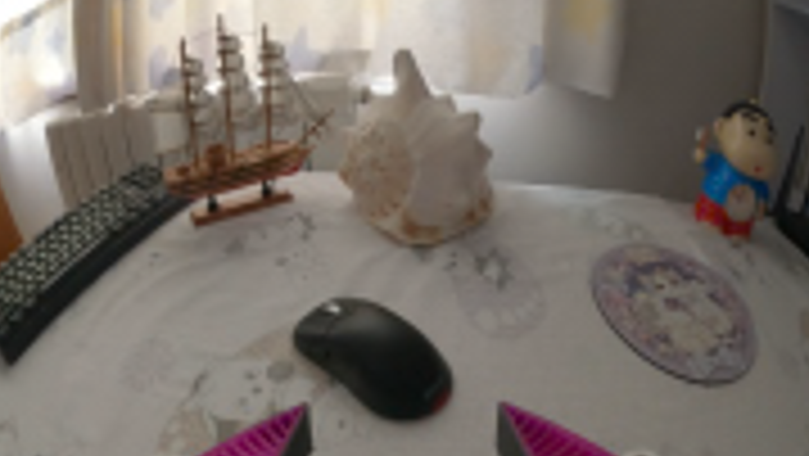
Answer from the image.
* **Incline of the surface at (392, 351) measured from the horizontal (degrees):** 21°
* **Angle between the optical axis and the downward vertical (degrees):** 59°
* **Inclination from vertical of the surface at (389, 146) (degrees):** 27°
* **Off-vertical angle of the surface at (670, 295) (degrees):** 89°
